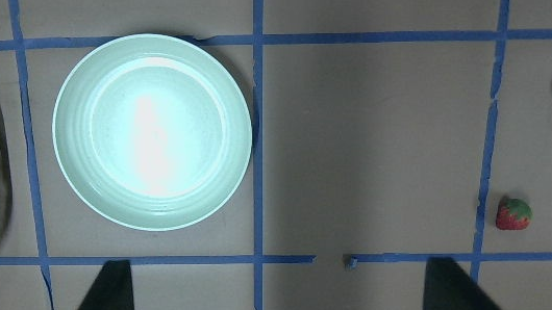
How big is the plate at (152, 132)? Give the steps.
True size ≈ 19.5 cm
Edges: (52, 132), (251, 132)
Apparent size = 251 - 52 = 199 px
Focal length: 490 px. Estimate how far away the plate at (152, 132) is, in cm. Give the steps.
Distance = focal length × true size / apparent size = 490 × 19.5 / 199 = 48.0 cm
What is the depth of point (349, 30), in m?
0.473
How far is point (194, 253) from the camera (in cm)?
53.2
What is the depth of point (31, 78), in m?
0.488
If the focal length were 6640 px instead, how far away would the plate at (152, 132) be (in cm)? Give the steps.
Distance = focal length × true size / apparent size = 6640 × 19.5 / 199 = 650.7 cm
